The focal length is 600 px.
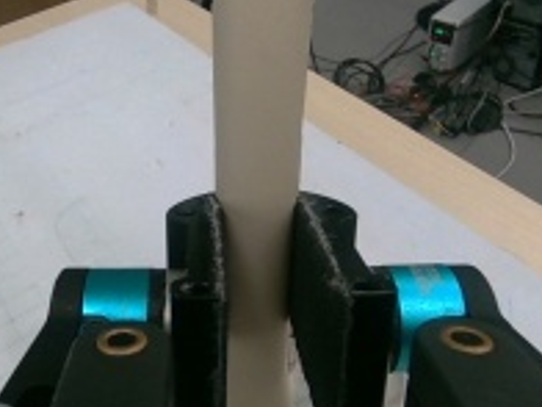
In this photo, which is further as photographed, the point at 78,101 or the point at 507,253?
the point at 78,101

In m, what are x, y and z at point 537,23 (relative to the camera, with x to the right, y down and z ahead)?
(0.642, -0.437, 1.570)

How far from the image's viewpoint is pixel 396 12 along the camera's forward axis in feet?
6.89

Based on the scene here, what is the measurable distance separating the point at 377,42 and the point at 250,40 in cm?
195.4

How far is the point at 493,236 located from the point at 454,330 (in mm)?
368

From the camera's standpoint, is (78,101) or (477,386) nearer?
(477,386)

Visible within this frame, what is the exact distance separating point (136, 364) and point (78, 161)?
463mm

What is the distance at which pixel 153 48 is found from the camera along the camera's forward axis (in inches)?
25.15

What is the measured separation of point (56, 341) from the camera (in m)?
0.07

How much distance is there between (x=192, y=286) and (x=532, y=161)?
60.66 inches

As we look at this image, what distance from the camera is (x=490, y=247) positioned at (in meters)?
0.41

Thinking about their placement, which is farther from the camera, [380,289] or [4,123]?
[4,123]

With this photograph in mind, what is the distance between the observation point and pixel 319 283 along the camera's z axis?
8.8 centimetres

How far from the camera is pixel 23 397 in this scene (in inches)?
2.64

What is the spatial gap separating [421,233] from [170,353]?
372 millimetres

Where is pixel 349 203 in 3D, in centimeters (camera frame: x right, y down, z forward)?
(5.5, 0.0, 44.5)

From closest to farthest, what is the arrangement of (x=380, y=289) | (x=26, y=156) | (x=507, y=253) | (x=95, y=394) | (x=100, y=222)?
(x=95, y=394), (x=380, y=289), (x=507, y=253), (x=100, y=222), (x=26, y=156)

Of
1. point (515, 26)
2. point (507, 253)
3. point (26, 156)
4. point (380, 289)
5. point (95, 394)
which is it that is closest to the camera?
point (95, 394)

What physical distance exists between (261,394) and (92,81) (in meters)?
0.54

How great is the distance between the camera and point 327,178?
467mm

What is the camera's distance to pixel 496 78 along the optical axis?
5.678 ft

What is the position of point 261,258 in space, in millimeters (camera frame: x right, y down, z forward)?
(-2, 10, 106)

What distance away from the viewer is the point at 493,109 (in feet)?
5.34
